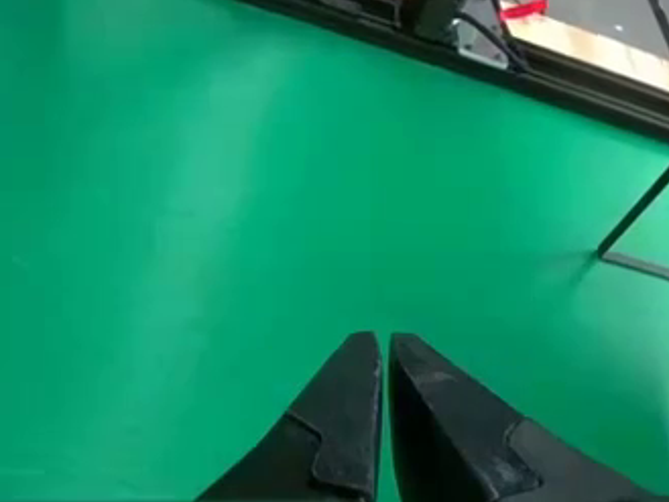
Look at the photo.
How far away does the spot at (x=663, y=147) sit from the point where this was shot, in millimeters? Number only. 643
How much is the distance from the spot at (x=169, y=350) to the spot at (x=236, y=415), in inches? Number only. 2
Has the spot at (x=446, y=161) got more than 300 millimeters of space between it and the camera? yes
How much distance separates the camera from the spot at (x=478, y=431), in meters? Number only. 0.07
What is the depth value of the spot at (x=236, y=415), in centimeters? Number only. 34
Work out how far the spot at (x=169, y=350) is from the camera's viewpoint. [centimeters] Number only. 36
